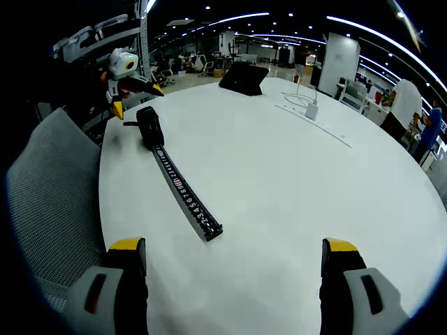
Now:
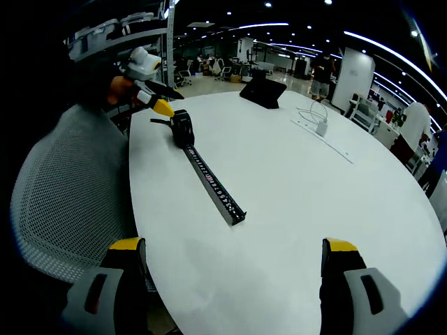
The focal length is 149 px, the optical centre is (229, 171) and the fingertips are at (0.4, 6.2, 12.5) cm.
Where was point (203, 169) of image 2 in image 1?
[171, 172]
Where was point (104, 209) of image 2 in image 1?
[75, 227]
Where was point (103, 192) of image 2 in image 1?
[73, 210]
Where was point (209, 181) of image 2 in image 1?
[178, 186]
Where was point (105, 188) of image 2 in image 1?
[77, 204]
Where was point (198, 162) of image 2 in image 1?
[166, 165]
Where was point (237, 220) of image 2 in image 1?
[212, 235]
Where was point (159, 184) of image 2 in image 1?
[126, 194]
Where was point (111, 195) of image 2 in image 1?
[82, 211]
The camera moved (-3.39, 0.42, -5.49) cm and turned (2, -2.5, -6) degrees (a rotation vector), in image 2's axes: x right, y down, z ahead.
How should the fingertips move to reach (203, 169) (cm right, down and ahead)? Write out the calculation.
In image 1: (171, 172)
Lens distortion: too large to triangulate
Estimated depth ~ 29.6 cm
Right of the camera = (x - centre x) * depth / focal length = (203 - 229) * 29.6 / 149 = -5.2 cm
Down from the camera = (y - centre y) * depth / focal length = (169 - 171) * 29.6 / 149 = -0.4 cm
From the fingertips = (right, down, depth) - fingertips = (-5.2, -0.4, 29.6) - (0.4, 6.2, 12.5) = (-5.6, -6.6, 17.1) cm
Would closing now pinch that exact spot? no
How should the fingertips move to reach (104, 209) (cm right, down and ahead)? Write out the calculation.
In image 1: (75, 227)
Lens distortion: too large to triangulate
Estimated depth ~ 18.6 cm
Right of the camera ~ -21.9 cm
Down from the camera ~ 6.6 cm
From the fingertips = (right, down, depth) - fingertips = (-21.9, 6.6, 18.6) - (0.4, 6.2, 12.5) = (-22.3, 0.4, 6.1) cm
Would closing now pinch that exact spot? no
